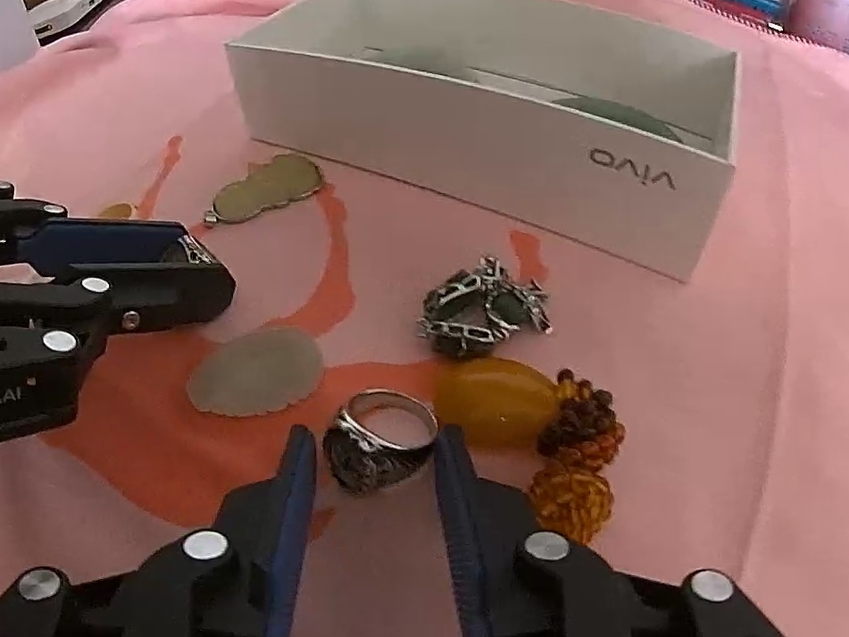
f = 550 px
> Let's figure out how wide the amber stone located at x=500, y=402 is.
29mm
